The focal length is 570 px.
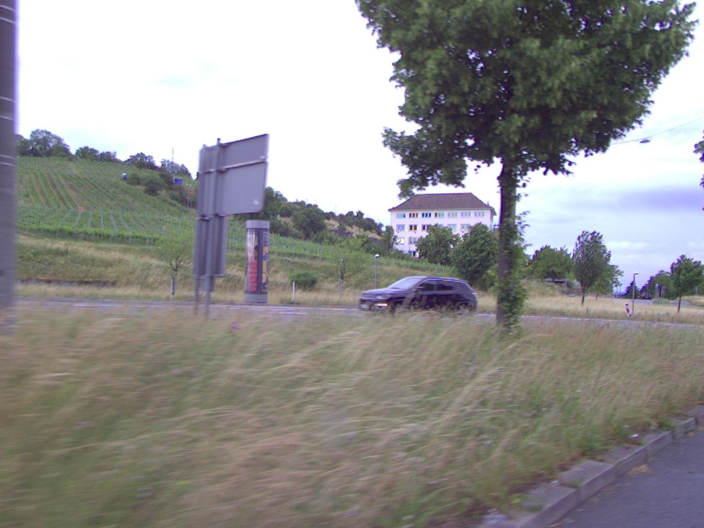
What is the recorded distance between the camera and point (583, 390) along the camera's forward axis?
7142 millimetres

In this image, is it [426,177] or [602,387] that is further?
[426,177]

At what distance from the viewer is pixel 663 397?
7.88m

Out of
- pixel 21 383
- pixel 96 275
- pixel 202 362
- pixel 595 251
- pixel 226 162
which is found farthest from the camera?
pixel 595 251

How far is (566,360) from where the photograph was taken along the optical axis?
843cm

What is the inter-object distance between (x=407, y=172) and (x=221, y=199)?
3497 millimetres

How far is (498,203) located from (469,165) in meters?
0.86

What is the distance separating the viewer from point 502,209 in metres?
11.2

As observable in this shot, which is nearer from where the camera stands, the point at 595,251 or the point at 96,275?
the point at 96,275

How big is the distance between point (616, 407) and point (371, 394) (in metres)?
3.55

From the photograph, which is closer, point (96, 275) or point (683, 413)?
point (683, 413)

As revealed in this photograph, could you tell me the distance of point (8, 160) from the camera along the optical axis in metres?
5.41

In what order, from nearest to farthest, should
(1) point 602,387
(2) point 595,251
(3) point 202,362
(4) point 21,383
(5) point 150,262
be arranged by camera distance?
(4) point 21,383, (3) point 202,362, (1) point 602,387, (5) point 150,262, (2) point 595,251

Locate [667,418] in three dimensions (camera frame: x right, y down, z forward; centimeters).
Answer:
(357, 171, 693)

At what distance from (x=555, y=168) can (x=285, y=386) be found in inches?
316

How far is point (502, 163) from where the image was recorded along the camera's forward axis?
10.2 meters

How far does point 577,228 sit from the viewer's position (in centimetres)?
5831

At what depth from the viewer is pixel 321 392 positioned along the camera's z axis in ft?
15.3

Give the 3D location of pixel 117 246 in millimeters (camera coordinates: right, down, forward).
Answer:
(-25912, -1942, 61169)

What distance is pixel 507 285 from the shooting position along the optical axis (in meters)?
11.1

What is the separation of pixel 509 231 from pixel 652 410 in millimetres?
4721

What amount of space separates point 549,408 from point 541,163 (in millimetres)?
6251

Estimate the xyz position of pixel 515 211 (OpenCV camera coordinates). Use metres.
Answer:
(3.00, -0.93, 11.23)
